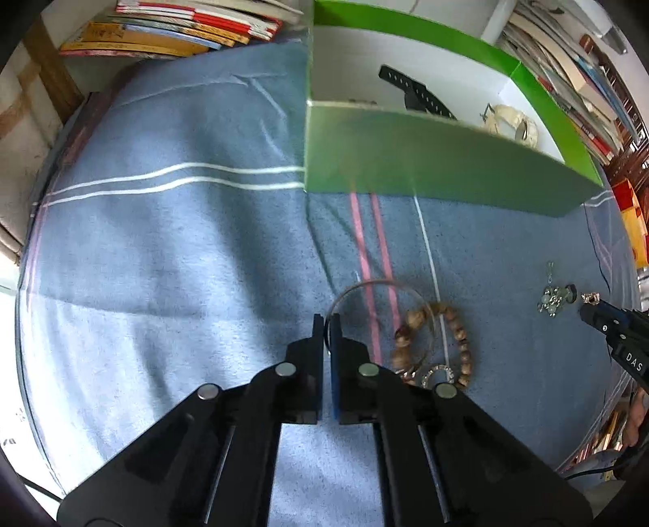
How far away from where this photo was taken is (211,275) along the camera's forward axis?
0.136 meters

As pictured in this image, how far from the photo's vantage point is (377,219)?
15.7cm

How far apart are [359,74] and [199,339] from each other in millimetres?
266

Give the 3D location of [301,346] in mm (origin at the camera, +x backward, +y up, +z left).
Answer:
(-94, -35, 9)

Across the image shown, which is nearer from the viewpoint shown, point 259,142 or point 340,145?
point 340,145

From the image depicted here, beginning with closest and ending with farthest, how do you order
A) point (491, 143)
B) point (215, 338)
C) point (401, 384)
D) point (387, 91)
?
point (401, 384), point (491, 143), point (215, 338), point (387, 91)

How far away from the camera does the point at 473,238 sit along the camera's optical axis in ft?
0.524

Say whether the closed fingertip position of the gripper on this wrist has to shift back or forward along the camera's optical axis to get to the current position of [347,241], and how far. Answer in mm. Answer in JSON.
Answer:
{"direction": "forward", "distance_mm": 20}

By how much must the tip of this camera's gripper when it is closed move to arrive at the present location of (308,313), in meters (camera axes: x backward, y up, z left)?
(-0.005, 0.004, 0.009)

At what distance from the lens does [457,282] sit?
14.9 centimetres

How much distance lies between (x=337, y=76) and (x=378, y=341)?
0.761 feet

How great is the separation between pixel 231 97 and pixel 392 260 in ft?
0.647

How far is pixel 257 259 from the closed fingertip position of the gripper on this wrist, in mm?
52

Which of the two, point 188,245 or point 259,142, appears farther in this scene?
point 259,142

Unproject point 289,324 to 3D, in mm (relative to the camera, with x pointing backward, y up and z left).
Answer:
(-133, -37, 19)

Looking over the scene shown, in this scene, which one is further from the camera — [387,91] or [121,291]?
[387,91]

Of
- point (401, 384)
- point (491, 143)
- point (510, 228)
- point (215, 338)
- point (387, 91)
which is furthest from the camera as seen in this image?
point (387, 91)

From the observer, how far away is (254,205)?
6.00 inches

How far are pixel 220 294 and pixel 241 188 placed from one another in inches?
2.78

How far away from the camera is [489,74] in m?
0.206

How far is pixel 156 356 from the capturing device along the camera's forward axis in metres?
0.119

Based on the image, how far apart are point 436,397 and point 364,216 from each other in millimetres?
118

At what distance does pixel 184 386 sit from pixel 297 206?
13.2 centimetres

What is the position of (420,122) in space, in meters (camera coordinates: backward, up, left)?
(-0.094, 0.061, -0.043)

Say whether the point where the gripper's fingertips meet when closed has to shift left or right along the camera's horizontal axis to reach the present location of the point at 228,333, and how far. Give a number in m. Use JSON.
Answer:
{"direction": "left", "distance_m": 0.053}

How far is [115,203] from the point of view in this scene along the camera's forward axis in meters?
0.145

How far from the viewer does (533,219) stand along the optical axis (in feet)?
0.569
